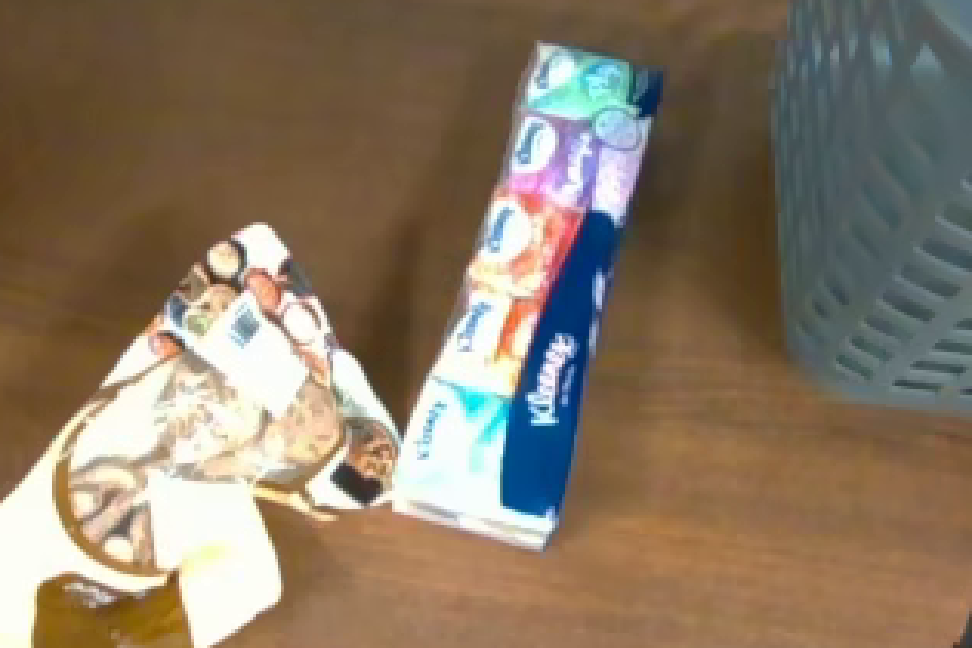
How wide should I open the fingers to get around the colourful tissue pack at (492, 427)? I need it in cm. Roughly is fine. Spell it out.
seven centimetres
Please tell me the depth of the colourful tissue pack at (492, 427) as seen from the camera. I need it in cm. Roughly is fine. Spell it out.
forty-four centimetres
